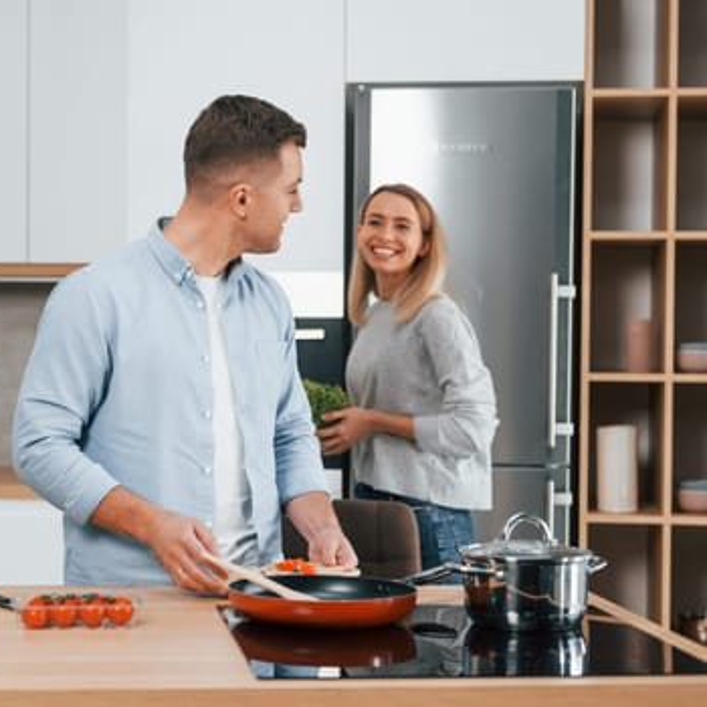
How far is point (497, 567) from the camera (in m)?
1.812
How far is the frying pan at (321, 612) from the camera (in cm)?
180.5
